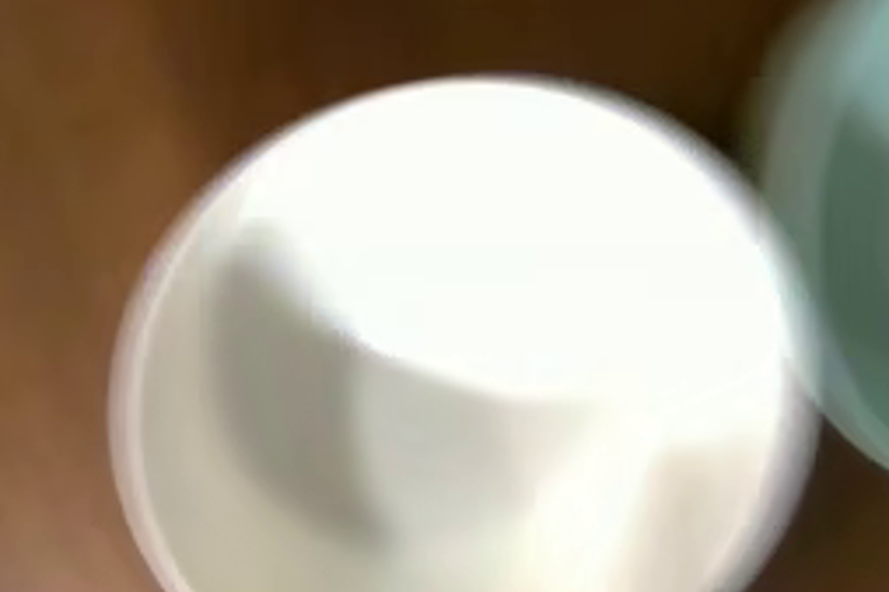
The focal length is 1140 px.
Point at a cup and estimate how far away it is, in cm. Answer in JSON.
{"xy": [463, 425], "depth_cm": 25.2}
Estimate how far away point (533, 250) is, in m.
0.24
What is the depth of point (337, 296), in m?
0.24
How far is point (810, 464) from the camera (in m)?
0.26
